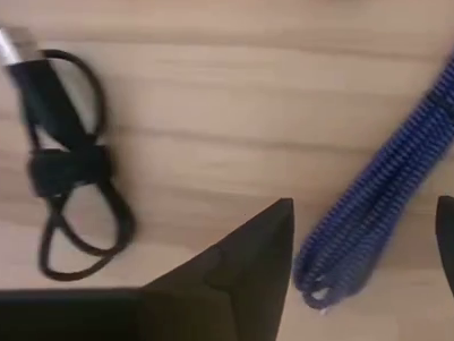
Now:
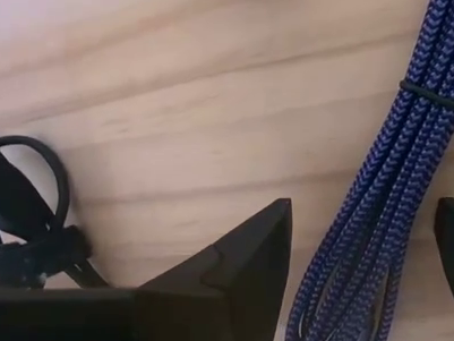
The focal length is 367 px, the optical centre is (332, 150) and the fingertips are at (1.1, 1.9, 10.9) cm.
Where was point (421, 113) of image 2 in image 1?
[437, 120]
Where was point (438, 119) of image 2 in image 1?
[449, 127]
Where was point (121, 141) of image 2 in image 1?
[165, 79]
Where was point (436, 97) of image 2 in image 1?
[452, 111]
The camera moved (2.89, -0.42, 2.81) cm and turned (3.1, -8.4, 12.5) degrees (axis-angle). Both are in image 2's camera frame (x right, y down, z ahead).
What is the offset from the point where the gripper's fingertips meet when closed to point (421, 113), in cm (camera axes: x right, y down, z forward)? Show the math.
Same point in image 1: (437, 120)
Lens distortion: small
With the camera's turn undone = (437, 120) rotated by (-3.1, 8.4, -12.5) degrees = (490, 110)
Shift in x = 490 − 421 = 69 px
Pixels from centre = 490 − 332 = 158 px
Depth = (focal length × move right − pixels from centre × move ahead) ÷ shift = (367 × 2.89 − 158 × 2.81) ÷ 69 = (1060.63 − 443.98) ÷ 69 = 616.65 ÷ 69 = 8.9 cm
Right of the camera = (x − centre x) × depth ÷ focal length = (421 − 332) × 8.9 ÷ 367 = 2.2 cm
Down from the camera = (y − centre y) × depth ÷ focal length = (113 − 150) × 8.9 ÷ 367 = -0.9 cm
Offset = (right, down, depth) − fingertips = (2.2, -0.9, 8.9) − (1.1, 1.9, 10.9) = (1.1, -2.8, -2.0) cm
If I closed now, would that point be between the fingertips? no
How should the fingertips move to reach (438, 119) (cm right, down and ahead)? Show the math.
Same point in image 1: (449, 127)
Lens distortion: small
With the camera's turn undone = (449, 127) rotated by (-3.1, 8.4, -12.5) degrees = (504, 114)
Shift in x = 504 − 438 = 66 px
Pixels from centre = 504 − 332 = 172 px
Depth = (focal length × move right − pixels from centre × move ahead) ÷ shift = (367 × 2.89 − 172 × 2.81) ÷ 66 = (1060.63 − 483.32) ÷ 66 = 577.31 ÷ 66 = 8.7 cm
Right of the camera = (x − centre x) × depth ÷ focal length = (438 − 332) × 8.7 ÷ 367 = 2.5 cm
Down from the camera = (y − centre y) × depth ÷ focal length = (119 − 150) × 8.7 ÷ 367 = -0.7 cm
Offset = (right, down, depth) − fingertips = (2.5, -0.7, 8.7) − (1.1, 1.9, 10.9) = (1.4, -2.6, -2.2) cm
If I closed now, would that point be between the fingertips? no
